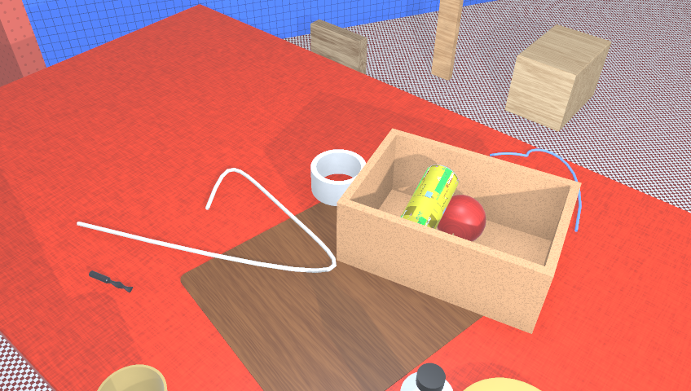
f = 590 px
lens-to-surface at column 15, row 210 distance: 98.2 cm
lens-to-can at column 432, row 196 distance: 85.7 cm
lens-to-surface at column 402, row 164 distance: 98.1 cm
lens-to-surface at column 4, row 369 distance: 168.3 cm
